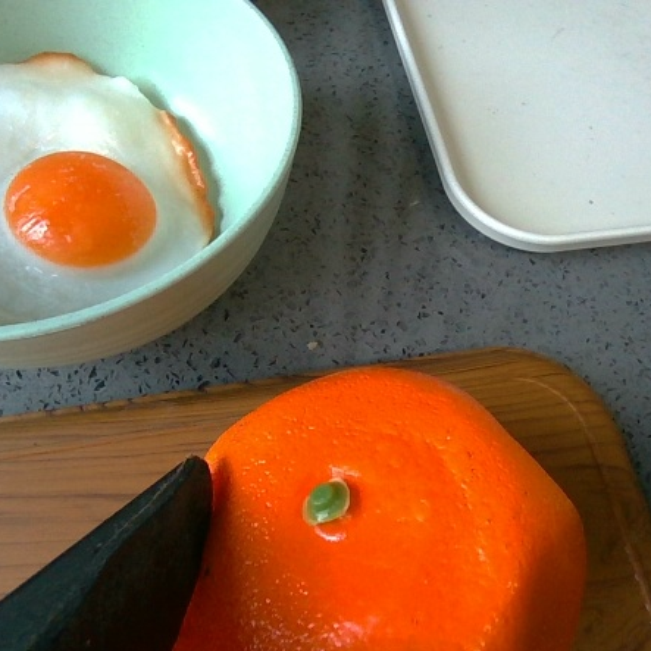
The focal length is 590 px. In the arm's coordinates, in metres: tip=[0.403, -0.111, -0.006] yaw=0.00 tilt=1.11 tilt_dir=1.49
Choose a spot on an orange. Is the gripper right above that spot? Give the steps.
Orange: at (438, 594)
Spot straight below the gripper: (441, 484)
Offset right in the picture ≈ -0.003 m
Offset up in the picture ≈ -0.020 m
Picture right, in the arm's axes = (cos(yaw), sin(yaw)) = (cos(0.00), sin(0.00)) = (1.000, 0.000)
Picture up, in the arm's axes = (-sin(yaw), cos(yaw)) = (0.000, 1.000)
Move = offset right × picture right + offset up × picture up = -0.003 × (1.000, 0.000) + (-0.020) × (0.000, 1.000) = (-0.003, -0.020) m
Target = tip + move = (0.403, -0.111) + (-0.003, -0.020) = (0.400, -0.131) m
Distance to move = √((-0.003)² + (-0.020)²) = 0.02022 m
Lined up (within 0.02 m)? 0.02022 ≥ 0.02, so no
